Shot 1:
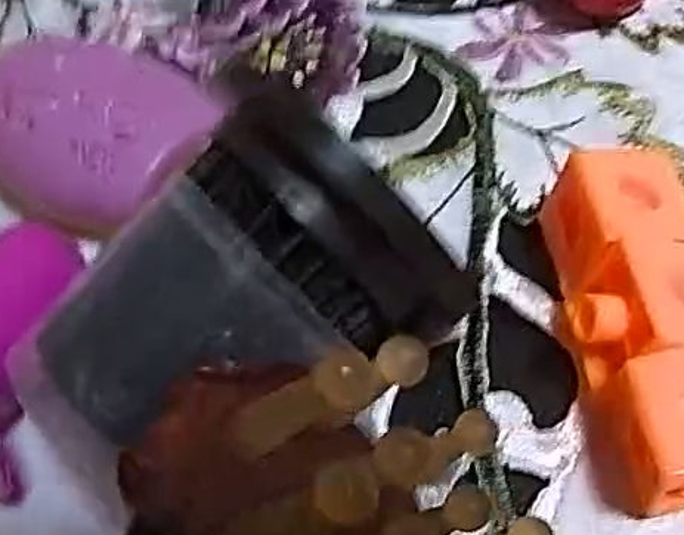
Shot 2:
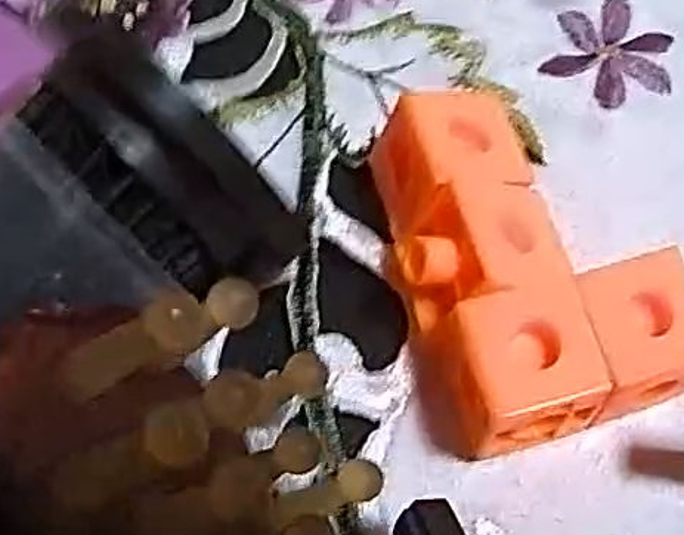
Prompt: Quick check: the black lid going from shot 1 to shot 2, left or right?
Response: left

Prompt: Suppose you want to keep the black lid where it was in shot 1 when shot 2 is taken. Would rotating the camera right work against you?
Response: yes

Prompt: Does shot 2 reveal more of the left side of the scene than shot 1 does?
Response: no

